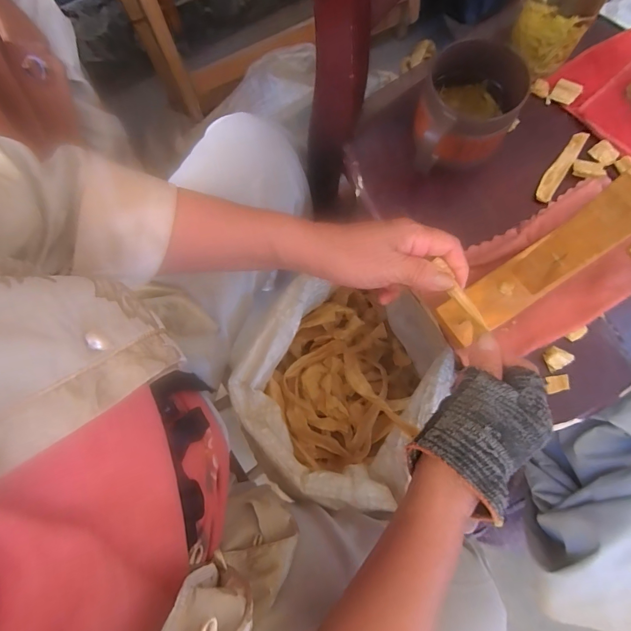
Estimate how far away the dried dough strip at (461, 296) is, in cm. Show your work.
Edge pixels: (435, 258), (483, 333)
Real size ≈ 7.1 cm
Size in pixels = √((483 − 435)² + (333 − 258)²) = 89 px
Focal length ≈ 370 px
Depth = focal length × real size ÷ size in pixels = 370 × 7.1 ÷ 89 = 29.5 cm
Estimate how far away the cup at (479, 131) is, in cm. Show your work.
Edge pixels: (471, 39), (471, 166)
Real size ≈ 12.9 cm
Size in pixels = 166 − 39 = 127 px
Depth = focal length × real size ÷ size in pixels = 370 × 12.9 ÷ 127 = 37.6 cm
